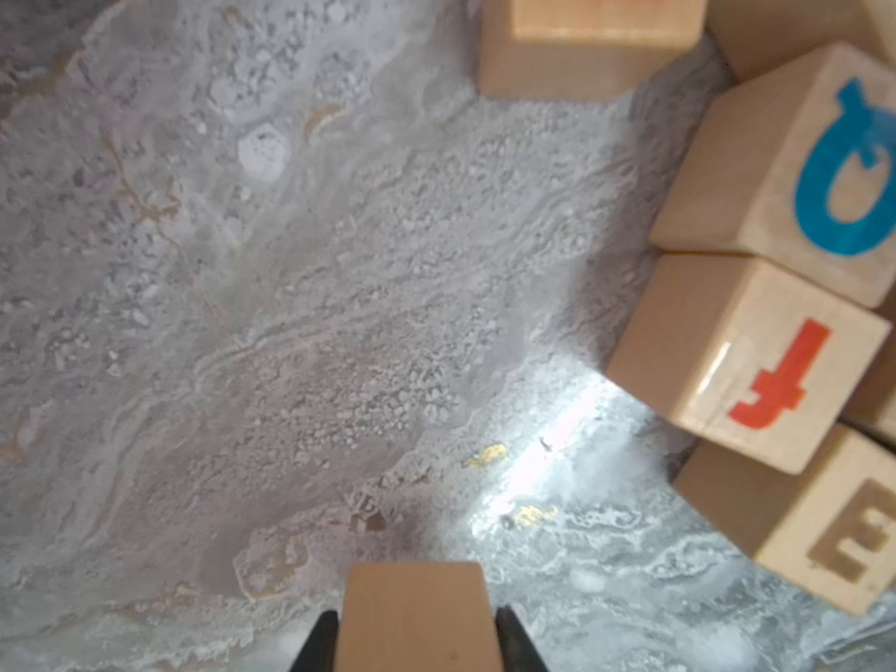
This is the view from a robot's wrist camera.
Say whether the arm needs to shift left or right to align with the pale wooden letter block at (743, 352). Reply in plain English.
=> With the gripper as reference, the pale wooden letter block at (743, 352) sits to the right.
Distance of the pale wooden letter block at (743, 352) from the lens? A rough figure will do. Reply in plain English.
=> Along the camera's viewing axis, the pale wooden letter block at (743, 352) is 3 inches out.
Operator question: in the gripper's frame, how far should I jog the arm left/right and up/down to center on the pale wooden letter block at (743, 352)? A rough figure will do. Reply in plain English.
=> The sideways and vertical offset from the gripper's axis to the pale wooden letter block at (743, 352) is 2 inches right and 2 inches up.
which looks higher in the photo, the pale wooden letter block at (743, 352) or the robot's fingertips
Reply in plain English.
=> In the photo, the pale wooden letter block at (743, 352) appears higher than the robot's fingertips.
